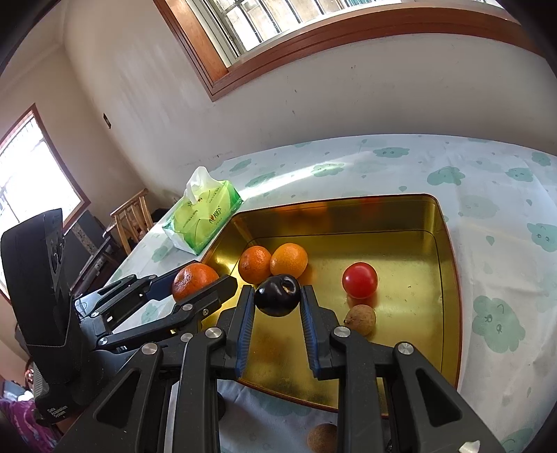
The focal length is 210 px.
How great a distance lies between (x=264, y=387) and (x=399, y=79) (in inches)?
23.71

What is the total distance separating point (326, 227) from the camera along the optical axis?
23.8 centimetres

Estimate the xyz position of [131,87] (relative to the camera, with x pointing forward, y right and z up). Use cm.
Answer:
(90.0, -96.7, 98.5)

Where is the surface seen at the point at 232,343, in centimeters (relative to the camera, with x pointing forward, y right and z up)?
(7.3, -1.7, -4.0)

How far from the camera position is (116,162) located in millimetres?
2014

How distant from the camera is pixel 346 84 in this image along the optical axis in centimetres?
42.6

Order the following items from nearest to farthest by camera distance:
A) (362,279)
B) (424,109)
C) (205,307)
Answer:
(205,307) → (362,279) → (424,109)

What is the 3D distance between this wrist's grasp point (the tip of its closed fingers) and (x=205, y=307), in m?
0.049

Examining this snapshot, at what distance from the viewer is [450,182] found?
8.34 inches

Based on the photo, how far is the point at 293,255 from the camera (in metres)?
0.206

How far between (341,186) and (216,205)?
0.665 feet

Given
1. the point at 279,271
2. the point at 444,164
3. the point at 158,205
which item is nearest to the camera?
the point at 279,271

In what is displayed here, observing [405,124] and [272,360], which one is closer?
[272,360]

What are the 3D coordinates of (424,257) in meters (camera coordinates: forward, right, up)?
(0.169, 0.140, -0.019)

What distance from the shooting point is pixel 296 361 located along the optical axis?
0.157m

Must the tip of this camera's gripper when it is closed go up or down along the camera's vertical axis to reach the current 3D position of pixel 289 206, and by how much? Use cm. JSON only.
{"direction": "up", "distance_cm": 7.0}

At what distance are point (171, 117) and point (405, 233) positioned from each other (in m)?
1.220

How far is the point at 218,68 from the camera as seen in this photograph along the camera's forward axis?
2.033 ft

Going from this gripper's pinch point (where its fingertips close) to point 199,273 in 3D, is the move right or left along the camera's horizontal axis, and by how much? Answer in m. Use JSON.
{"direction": "left", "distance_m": 0.059}

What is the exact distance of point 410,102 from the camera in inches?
14.21

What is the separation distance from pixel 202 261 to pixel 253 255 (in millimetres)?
58

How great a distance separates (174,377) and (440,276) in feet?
0.670

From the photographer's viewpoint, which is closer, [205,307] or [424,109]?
[205,307]

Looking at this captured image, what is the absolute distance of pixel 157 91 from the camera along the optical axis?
2.685ft

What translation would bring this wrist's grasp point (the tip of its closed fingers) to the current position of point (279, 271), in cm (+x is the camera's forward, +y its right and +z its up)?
(7.9, 0.1, 0.3)

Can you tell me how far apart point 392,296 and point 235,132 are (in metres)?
0.839

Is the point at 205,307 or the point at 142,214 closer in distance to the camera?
the point at 205,307
